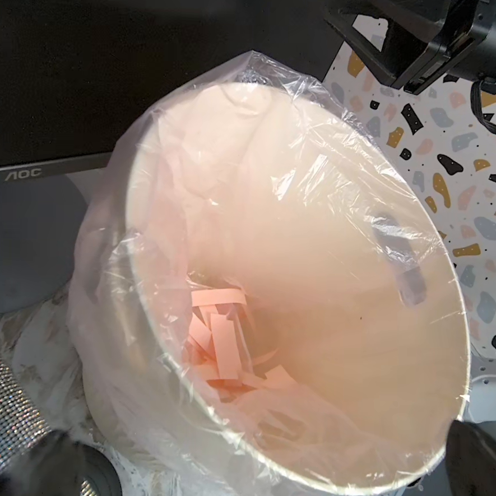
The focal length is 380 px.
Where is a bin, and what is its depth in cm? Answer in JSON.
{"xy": [454, 290], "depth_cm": 30.3}
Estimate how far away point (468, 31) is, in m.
0.239
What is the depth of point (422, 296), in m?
0.320
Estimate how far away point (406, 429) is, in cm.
24.9
